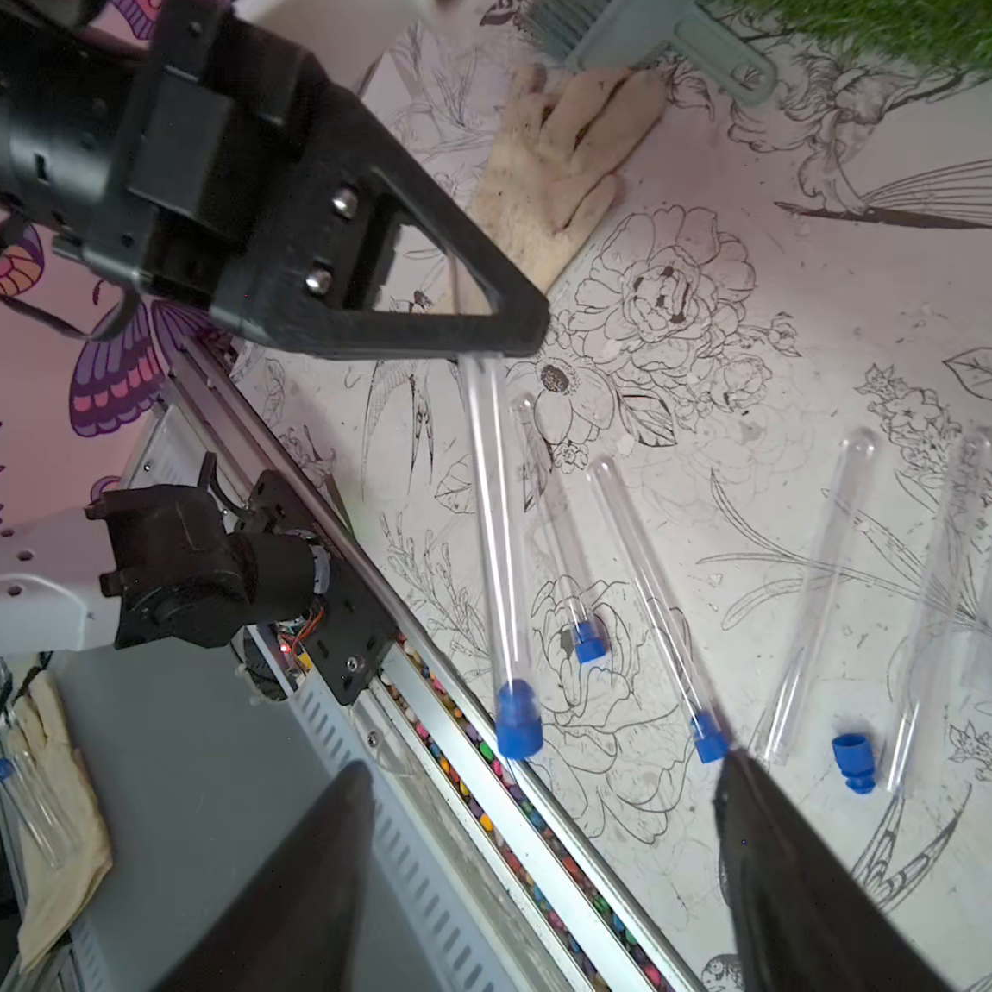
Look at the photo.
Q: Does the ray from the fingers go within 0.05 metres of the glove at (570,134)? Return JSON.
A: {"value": false}
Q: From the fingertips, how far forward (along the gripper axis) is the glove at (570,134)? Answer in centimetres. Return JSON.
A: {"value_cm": 36.3}
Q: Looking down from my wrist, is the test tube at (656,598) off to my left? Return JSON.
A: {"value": false}
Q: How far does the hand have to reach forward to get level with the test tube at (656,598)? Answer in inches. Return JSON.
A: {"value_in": 7.6}
